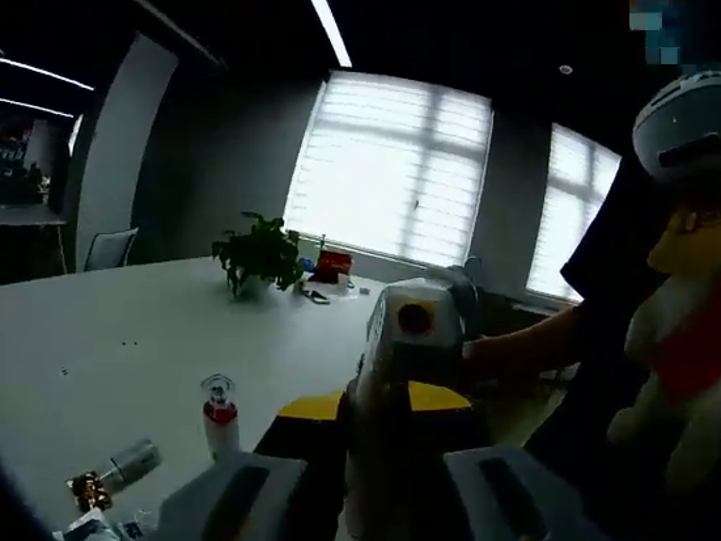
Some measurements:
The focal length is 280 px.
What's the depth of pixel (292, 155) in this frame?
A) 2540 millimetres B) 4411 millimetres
A
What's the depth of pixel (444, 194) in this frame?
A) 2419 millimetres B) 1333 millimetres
A
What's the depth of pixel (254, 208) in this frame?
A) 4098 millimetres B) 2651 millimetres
B
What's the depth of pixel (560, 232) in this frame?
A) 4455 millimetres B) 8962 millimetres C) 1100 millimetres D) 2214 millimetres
D
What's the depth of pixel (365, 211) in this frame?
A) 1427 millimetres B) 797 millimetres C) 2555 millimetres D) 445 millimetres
C
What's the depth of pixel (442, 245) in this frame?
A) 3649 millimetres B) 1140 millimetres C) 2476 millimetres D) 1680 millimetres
C
